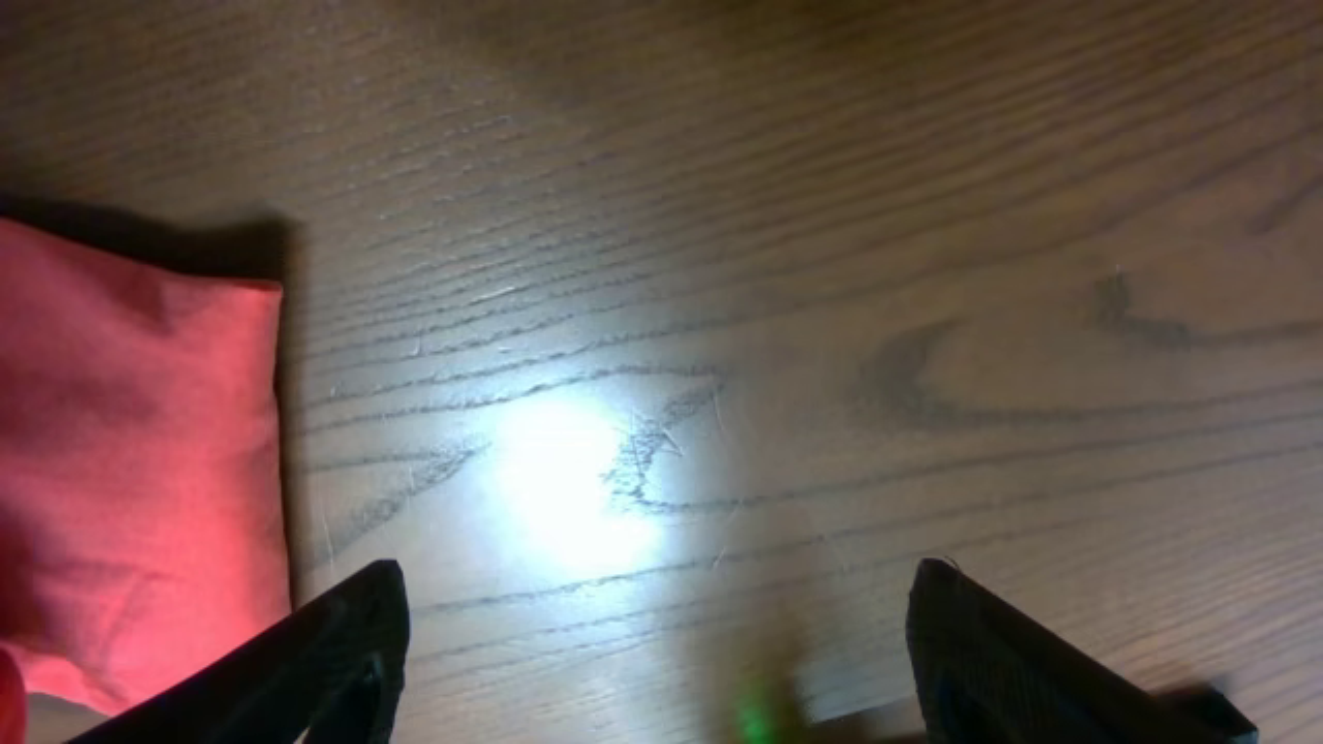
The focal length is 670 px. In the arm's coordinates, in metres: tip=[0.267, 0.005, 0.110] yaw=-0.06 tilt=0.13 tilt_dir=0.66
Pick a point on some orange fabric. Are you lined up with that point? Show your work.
Orange fabric: pixel (145, 577)
Where the gripper would land: (617, 349)
Error right in the image ≈ -0.144 m
Error up in the image ≈ -0.064 m
Image right, in the arm's axes = (cos(yaw), sin(yaw)) = (cos(-0.06), sin(-0.06)) = (0.998, -0.060)
Image up, in the arm's axes = (-sin(yaw), cos(yaw)) = (0.060, 0.998)
Move = error right × image right + error up × image up = -0.144 × (0.998, -0.060) + (-0.064) × (0.060, 0.998) = (-0.148, -0.055) m
Target = tip + move = (0.267, 0.005) + (-0.148, -0.055) = (0.119, -0.050) m
Distance to move = √((-0.148)² + (-0.055)²) = 0.158 m
Lined up (within 0.02 m)? 0.158 ≥ 0.02, so no
